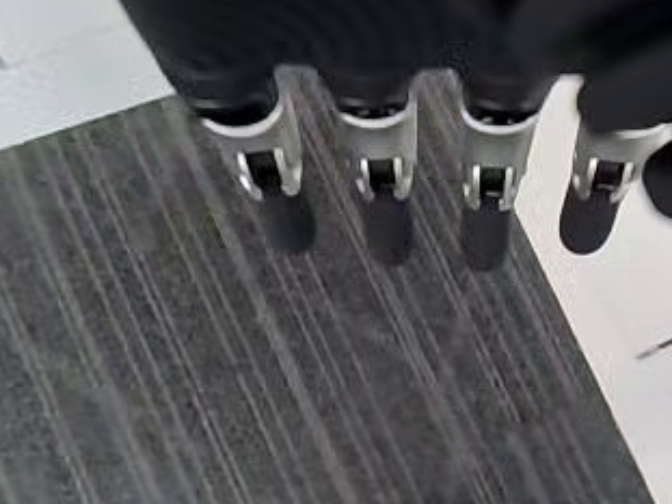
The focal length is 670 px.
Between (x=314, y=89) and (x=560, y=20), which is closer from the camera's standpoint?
(x=560, y=20)

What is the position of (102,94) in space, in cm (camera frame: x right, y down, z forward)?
(-20.1, -13.5, 71.6)

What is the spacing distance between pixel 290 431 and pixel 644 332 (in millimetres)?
331

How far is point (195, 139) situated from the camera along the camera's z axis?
721mm

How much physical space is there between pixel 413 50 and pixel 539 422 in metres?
0.587

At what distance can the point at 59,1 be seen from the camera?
2.016ft

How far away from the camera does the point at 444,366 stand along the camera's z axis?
25.21 inches

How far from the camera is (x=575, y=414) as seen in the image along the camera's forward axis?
0.618 metres

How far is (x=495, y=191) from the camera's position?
6.60 inches

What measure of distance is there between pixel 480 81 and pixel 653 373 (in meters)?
0.479

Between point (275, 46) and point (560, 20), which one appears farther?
point (275, 46)

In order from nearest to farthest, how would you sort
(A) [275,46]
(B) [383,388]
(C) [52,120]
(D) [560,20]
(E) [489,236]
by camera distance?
(D) [560,20], (A) [275,46], (E) [489,236], (B) [383,388], (C) [52,120]

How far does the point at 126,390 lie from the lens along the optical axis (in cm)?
64.6

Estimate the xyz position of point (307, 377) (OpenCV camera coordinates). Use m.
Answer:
(-0.026, 0.116, 0.643)

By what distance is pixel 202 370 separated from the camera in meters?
0.649

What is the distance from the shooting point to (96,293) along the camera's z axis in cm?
67.6

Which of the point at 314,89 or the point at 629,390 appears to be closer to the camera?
the point at 629,390

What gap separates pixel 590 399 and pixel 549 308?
10.1 cm

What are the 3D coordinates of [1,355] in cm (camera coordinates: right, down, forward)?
(-28.4, 9.6, 66.0)

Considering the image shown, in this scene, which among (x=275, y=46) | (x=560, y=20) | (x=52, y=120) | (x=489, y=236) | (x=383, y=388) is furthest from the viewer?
(x=52, y=120)

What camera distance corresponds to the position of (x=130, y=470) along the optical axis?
62.3 centimetres

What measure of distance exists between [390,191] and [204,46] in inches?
3.40
